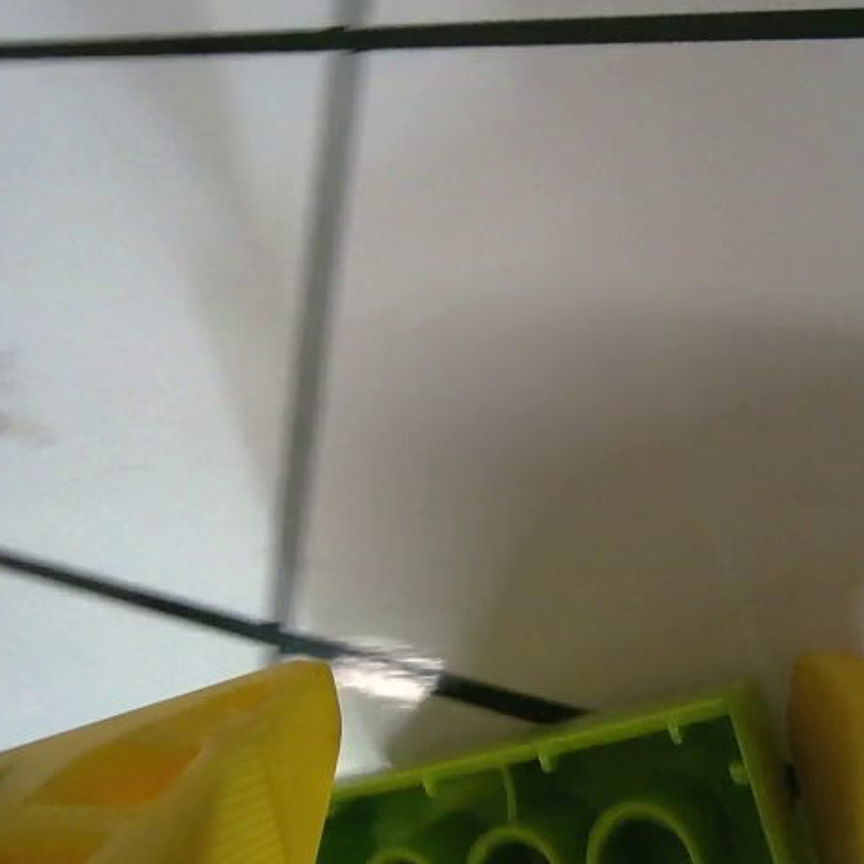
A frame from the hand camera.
How far am I from the green lego located at 545,818, measured at the fingertips? Report lengths in inches. No need to be exact. Use a full sentence.
Answer:
The green lego located at 545,818 sits 1 inch from the gripper's fingertips.
